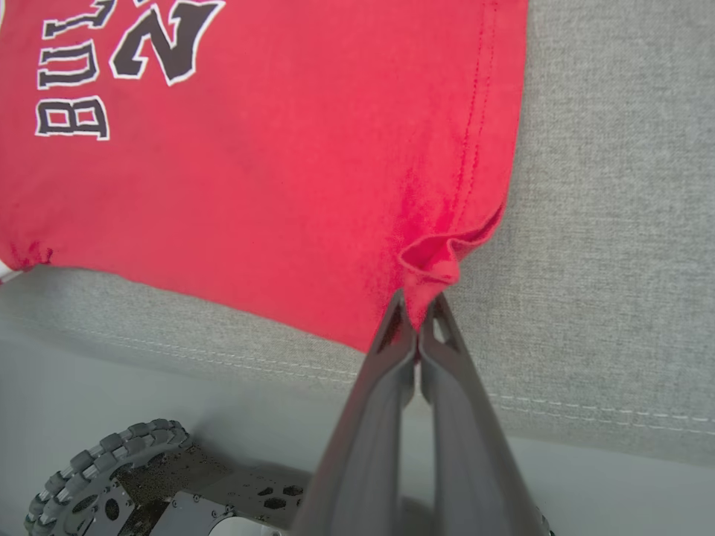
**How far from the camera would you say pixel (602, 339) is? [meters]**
0.123

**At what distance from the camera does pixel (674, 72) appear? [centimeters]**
11.2

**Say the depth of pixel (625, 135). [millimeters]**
117

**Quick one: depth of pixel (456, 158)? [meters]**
0.135

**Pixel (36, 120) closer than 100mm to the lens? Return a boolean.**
False

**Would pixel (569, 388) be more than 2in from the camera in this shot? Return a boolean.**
True

